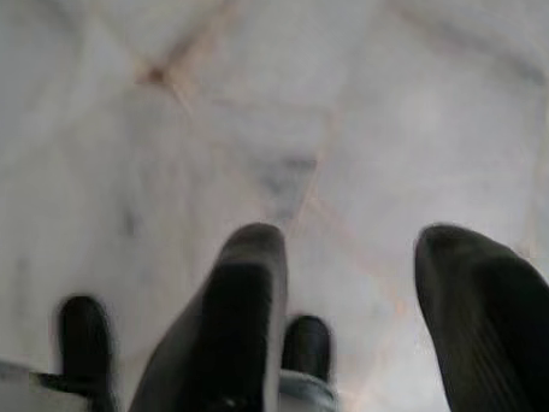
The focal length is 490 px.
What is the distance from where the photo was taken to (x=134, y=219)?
0.68 metres

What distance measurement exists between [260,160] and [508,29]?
0.40m

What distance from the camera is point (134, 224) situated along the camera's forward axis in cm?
68.0

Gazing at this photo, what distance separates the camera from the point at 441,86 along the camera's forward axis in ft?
2.21

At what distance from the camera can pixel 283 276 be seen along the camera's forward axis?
0.08m

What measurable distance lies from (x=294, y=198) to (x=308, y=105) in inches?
5.26

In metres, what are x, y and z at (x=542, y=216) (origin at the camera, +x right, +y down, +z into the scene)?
(0.355, 0.014, 0.638)

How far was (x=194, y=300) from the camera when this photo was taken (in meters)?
0.07

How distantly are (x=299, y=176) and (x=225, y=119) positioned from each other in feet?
0.43

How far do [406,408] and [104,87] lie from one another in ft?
2.03

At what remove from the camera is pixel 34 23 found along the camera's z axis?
2.695 feet

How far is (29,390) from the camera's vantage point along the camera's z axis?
44.0 cm

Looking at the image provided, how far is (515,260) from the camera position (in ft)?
0.24

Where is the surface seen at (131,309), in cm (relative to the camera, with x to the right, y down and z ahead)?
(-19.6, 14.1, 66.5)

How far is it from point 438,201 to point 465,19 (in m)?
0.27

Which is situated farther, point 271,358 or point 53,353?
point 53,353

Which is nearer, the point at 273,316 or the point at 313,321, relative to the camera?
the point at 273,316

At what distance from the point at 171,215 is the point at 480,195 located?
42.1 centimetres

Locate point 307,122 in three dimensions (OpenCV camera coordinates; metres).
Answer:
(0.046, -0.117, 0.682)

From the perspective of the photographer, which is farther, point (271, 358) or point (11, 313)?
point (11, 313)

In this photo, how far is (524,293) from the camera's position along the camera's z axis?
6.6cm
